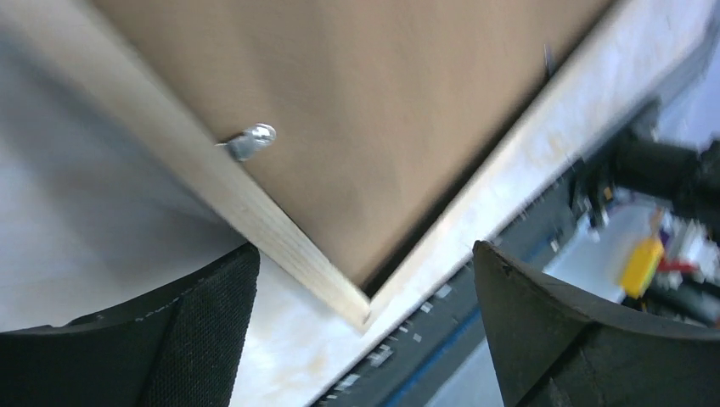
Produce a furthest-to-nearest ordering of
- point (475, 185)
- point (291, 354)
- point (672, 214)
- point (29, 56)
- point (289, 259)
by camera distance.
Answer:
1. point (672, 214)
2. point (475, 185)
3. point (291, 354)
4. point (289, 259)
5. point (29, 56)

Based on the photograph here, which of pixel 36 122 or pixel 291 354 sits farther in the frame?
pixel 291 354

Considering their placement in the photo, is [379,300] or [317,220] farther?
[379,300]

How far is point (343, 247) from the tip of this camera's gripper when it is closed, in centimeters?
4.1

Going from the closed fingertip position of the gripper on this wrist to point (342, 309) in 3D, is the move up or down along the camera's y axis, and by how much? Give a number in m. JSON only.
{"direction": "down", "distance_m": 0.038}

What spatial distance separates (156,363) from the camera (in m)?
0.08

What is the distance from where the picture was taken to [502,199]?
0.28 meters

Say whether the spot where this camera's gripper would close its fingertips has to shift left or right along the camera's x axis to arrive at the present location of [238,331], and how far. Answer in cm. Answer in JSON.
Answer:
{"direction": "left", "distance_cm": 4.3}

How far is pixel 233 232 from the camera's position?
14.4 cm

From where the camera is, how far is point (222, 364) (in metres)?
0.11

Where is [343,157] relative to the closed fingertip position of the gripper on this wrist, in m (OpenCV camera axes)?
(-0.010, -0.040, 0.017)

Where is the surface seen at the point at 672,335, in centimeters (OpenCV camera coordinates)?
(4.5, 2.0, 5.4)

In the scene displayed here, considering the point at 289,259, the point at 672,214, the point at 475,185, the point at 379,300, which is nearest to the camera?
the point at 289,259

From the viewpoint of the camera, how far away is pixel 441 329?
0.29 meters

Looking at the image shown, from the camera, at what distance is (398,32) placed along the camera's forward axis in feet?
0.52

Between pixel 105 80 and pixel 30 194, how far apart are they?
0.121 feet

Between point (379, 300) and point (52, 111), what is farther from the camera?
point (379, 300)

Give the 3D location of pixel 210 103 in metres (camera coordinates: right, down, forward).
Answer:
(-0.052, -0.033, 0.121)

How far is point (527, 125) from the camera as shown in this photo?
0.26 metres

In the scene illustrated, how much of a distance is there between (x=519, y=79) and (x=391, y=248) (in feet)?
0.45

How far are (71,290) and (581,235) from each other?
489 millimetres

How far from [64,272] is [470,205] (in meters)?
0.22

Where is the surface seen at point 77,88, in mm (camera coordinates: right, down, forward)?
(-77, -31, 96)

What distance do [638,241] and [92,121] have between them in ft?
2.92

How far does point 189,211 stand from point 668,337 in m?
0.13

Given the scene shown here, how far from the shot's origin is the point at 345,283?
0.19 meters

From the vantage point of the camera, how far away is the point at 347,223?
0.605ft
